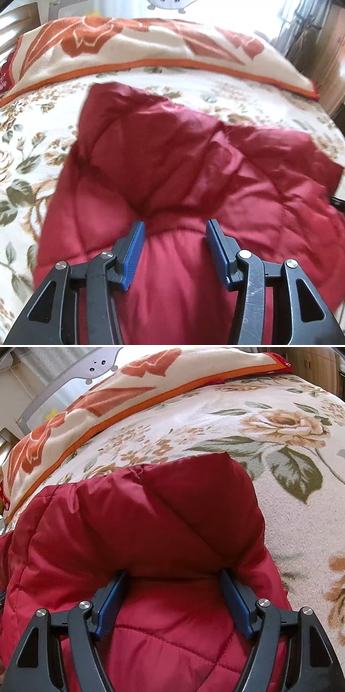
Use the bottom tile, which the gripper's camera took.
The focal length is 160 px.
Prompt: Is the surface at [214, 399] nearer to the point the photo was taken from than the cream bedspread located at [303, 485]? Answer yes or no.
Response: No.

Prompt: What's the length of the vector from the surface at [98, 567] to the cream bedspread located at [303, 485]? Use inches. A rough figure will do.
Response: Just about 9in.

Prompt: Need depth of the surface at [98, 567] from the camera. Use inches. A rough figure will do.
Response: Depth: 4in.

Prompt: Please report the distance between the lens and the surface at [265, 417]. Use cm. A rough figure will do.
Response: About 21cm from the camera.

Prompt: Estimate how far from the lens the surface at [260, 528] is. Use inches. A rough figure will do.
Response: It's about 4in away.

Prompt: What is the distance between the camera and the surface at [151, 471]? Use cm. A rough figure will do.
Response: It's roughly 9cm from the lens.

